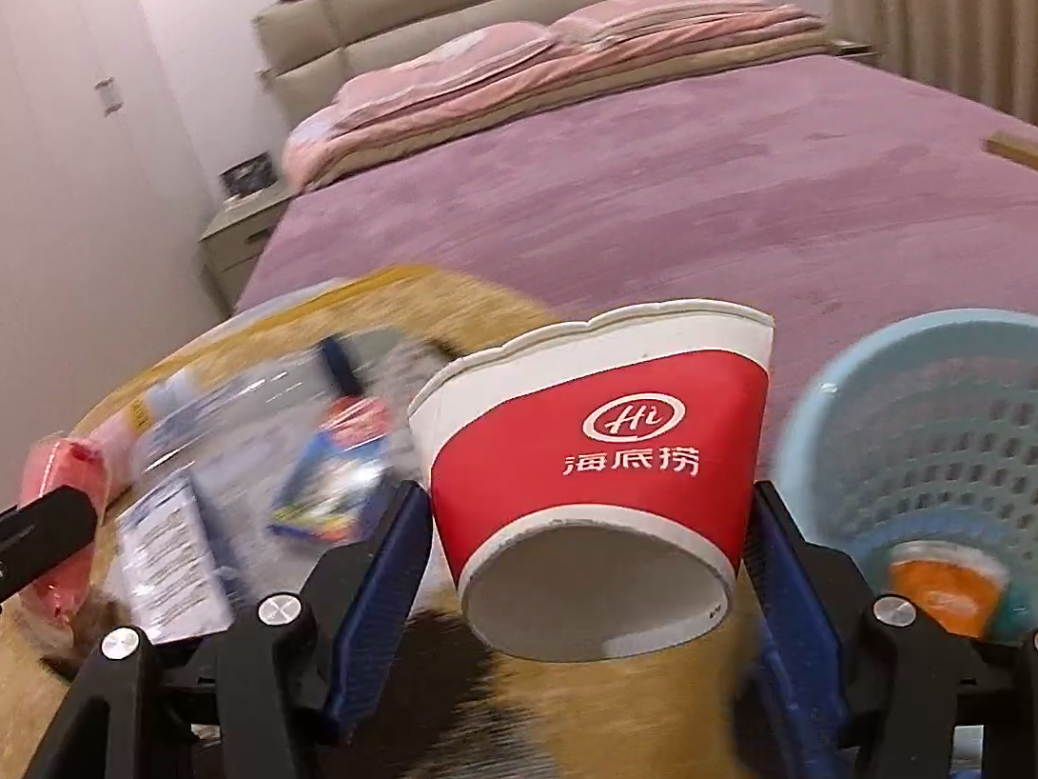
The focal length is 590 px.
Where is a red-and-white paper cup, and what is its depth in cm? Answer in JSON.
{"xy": [589, 457], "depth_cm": 10.5}
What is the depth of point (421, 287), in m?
0.412
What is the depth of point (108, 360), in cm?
123.9
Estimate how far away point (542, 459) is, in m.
0.107
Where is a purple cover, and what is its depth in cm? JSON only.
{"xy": [832, 195], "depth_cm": 82.5}
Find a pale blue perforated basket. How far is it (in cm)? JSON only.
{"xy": [1017, 423], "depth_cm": 32.2}
